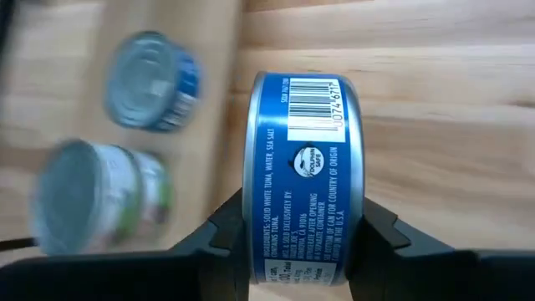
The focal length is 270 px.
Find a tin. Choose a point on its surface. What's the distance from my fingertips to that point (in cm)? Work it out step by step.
Where the fingertips would meet: at (298, 197), depth ≈ 10.9 cm
Tin: at (303, 164), depth ≈ 7.4 cm
Forward = object depth − fingertip depth = 7.4 − 10.9 = -3.5 cm
Right of the fingertips ≈ -0.2 cm
Down from the fingertips ≈ -1.5 cm
Straight-line distance = √(forward² + right² + down²) = √((-3.5)² + (-0.2)² + (-1.5)²) = 3.8 cm
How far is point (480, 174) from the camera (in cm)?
18.8
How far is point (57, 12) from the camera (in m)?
0.449
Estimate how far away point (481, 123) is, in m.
0.192
